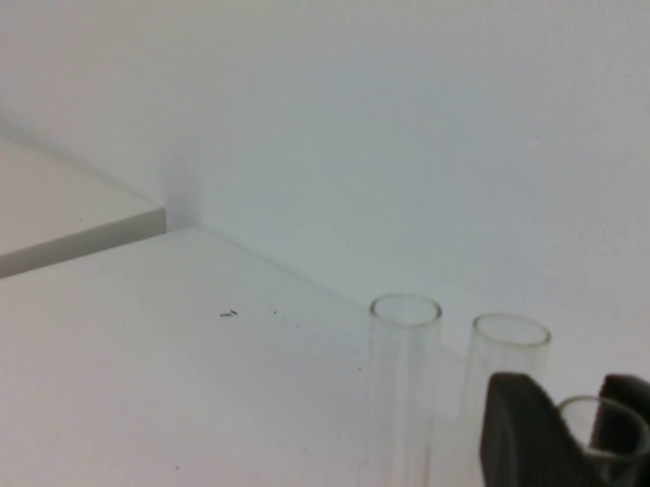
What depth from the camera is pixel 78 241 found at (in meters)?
0.53

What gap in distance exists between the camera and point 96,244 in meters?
0.54

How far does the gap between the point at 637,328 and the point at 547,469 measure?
11.13 inches

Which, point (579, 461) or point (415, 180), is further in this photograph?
point (415, 180)

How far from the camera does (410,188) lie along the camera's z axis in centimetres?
39.6

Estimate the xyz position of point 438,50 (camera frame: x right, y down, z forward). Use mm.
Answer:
(70, -115, 354)

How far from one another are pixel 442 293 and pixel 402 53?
0.509ft

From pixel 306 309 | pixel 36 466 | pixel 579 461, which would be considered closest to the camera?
pixel 579 461

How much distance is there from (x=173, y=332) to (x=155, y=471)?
116 millimetres

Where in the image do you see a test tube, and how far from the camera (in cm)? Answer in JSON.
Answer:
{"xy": [601, 419], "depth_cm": 11.2}

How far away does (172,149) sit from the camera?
0.55 metres

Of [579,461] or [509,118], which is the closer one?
[579,461]

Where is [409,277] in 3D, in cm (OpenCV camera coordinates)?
(6.4, 1.8, 42.0)

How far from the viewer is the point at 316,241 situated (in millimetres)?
467

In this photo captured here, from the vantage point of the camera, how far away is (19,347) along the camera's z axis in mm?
388

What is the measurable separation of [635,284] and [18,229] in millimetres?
459

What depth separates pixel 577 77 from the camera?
31.0 centimetres

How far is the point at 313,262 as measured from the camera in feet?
1.56
